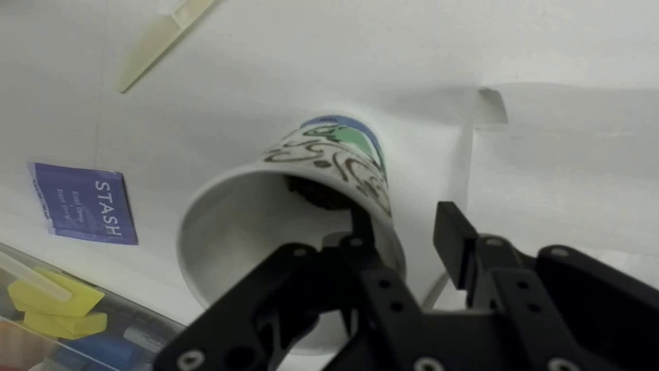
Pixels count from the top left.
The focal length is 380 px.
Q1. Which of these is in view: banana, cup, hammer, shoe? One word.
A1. Cup

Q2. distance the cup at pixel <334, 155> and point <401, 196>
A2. 4.2in

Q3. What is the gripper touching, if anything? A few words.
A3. A patterned paper cup

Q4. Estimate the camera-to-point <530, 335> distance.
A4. 3.0in

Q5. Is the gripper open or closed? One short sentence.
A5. The gripper is open, with its fingers apart.

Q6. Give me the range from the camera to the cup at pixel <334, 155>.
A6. 5.9in

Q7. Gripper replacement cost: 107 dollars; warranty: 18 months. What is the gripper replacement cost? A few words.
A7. 107 dollars

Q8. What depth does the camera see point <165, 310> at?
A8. 13.4in

